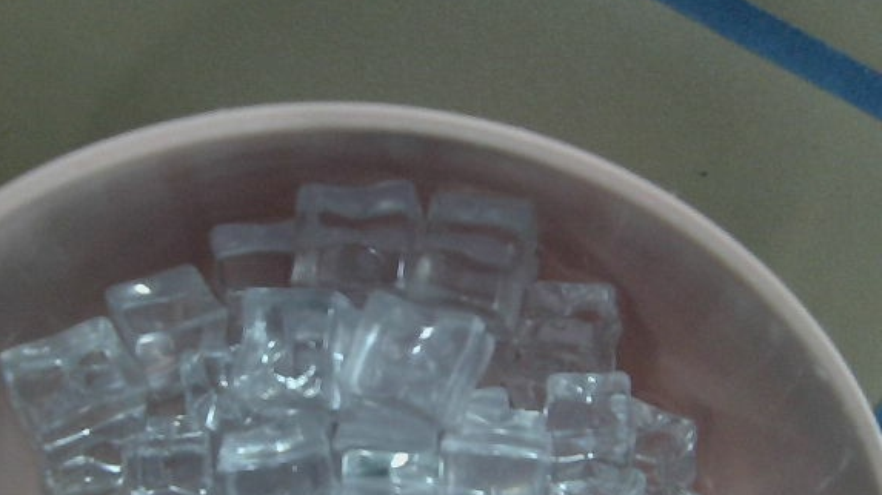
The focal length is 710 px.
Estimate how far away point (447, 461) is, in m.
0.152
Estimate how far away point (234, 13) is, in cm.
18.6
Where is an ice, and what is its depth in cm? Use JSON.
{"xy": [165, 312], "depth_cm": 16.0}
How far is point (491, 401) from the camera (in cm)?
15.5
